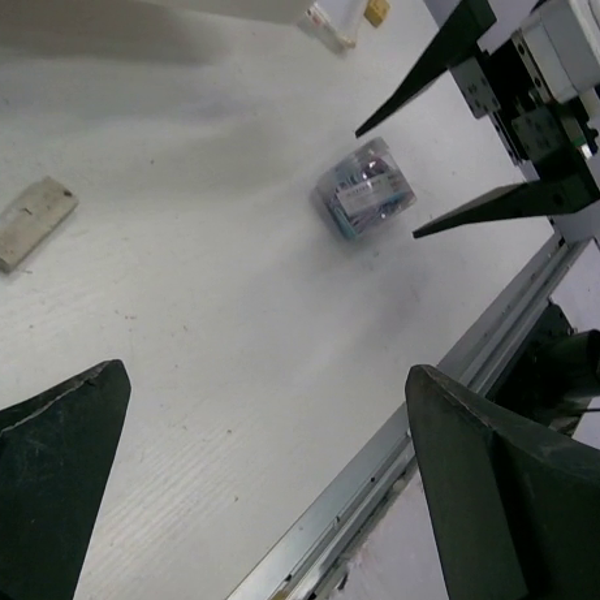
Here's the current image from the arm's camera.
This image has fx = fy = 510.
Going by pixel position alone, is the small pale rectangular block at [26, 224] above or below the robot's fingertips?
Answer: Above
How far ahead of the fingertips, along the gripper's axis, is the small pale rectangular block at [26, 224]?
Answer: About 11.5 centimetres
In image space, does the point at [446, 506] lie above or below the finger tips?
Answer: Below
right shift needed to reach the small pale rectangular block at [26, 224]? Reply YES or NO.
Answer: NO
